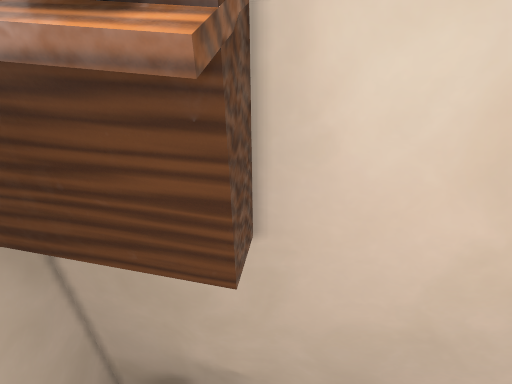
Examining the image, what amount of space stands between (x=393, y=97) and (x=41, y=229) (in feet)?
2.650

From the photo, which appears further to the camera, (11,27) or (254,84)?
(254,84)

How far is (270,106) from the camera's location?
75.0 centimetres

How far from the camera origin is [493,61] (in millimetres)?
613

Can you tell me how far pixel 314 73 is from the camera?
27.11 inches

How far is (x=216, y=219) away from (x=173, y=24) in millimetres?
389

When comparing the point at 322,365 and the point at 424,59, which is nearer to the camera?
the point at 424,59

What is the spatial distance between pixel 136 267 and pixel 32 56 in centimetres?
55.4

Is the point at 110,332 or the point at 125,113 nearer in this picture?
the point at 125,113

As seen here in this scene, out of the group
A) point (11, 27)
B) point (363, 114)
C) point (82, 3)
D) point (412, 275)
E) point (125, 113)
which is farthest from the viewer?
point (412, 275)

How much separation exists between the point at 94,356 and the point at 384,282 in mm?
1306

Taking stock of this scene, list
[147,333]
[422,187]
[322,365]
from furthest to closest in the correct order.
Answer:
[147,333] > [322,365] > [422,187]

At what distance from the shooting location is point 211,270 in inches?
33.45

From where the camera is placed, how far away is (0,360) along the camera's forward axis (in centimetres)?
113.8

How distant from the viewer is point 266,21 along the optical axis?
25.53 inches

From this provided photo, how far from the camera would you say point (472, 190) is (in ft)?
2.540

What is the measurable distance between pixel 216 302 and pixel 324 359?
0.436 m

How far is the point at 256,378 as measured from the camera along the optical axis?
1550 millimetres

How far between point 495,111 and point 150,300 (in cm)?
114.5

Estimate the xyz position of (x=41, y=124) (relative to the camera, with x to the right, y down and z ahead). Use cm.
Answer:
(-37.7, -11.9, 67.8)

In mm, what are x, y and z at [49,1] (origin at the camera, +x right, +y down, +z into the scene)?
(-273, -252, 510)

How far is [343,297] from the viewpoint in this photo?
3.571 feet

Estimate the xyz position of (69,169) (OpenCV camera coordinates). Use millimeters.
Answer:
(-357, -43, 737)
